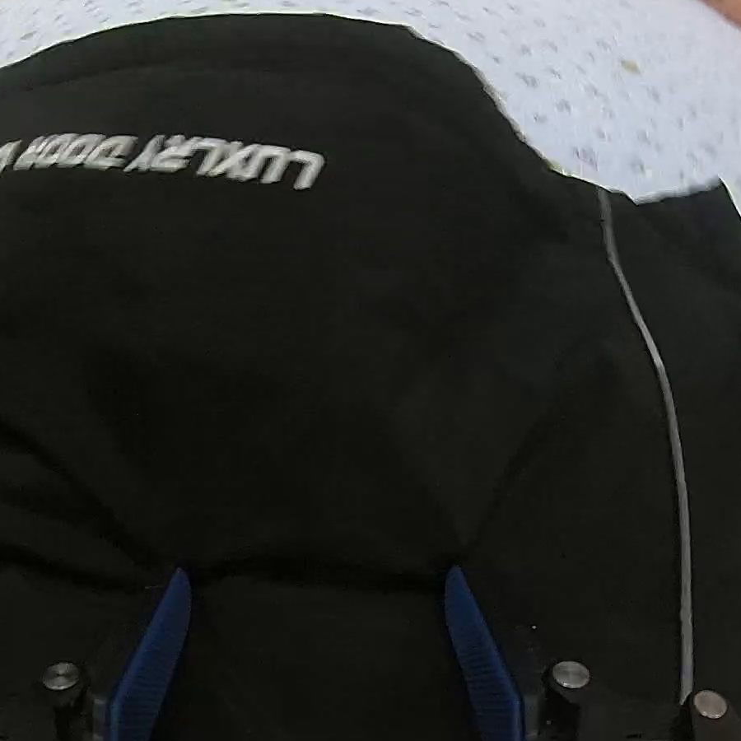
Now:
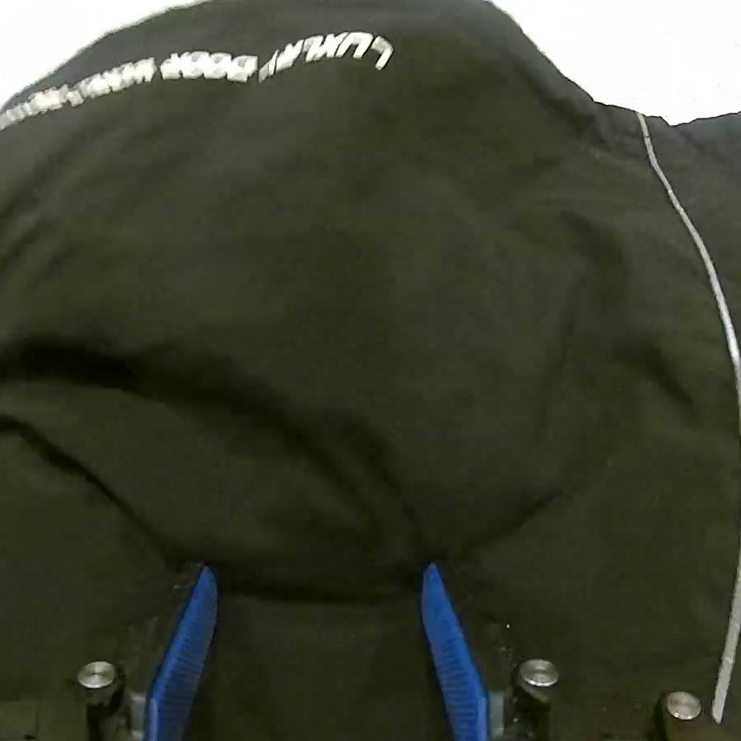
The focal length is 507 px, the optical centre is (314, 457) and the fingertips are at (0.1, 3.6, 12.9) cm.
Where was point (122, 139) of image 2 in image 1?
[40, 200]
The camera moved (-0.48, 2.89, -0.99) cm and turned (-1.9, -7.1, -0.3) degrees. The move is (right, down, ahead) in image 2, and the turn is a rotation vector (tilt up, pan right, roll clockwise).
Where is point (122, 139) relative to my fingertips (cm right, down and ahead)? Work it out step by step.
In image 1: (40, 200)
Lens distortion: too large to triangulate
Depth ≈ 12.3 cm
Right of the camera ≈ -5.8 cm
Down from the camera ≈ -9.6 cm
Offset = (right, down, depth) - fingertips = (-5.8, -9.6, 12.3) - (0.1, 3.6, 12.9) = (-5.9, -13.2, -0.6) cm
Would closing now pinch that exact spot? no
